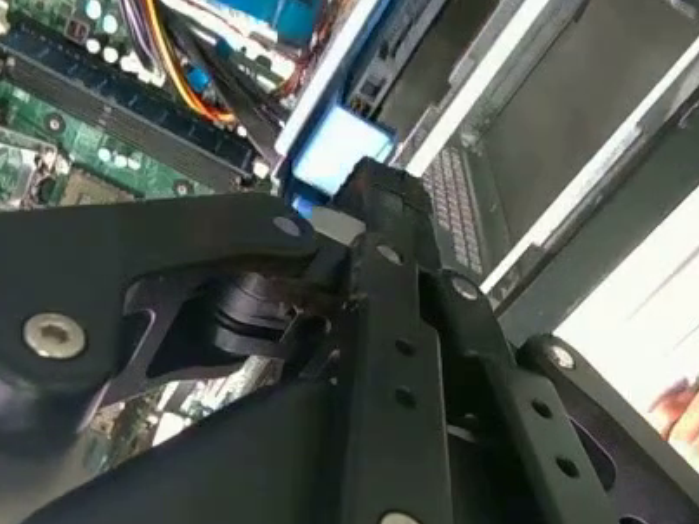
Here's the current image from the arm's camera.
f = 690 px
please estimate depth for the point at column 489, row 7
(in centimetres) I'd say 18.6 centimetres.
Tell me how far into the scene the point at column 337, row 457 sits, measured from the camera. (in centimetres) Depth: 7.6 centimetres.
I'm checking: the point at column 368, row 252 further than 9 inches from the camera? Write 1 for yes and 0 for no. 0
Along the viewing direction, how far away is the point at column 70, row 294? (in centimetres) Depth: 7.9 centimetres.
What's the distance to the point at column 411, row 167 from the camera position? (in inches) Somewhere near 8.4 inches.
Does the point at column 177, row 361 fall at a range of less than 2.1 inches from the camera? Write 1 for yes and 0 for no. 0
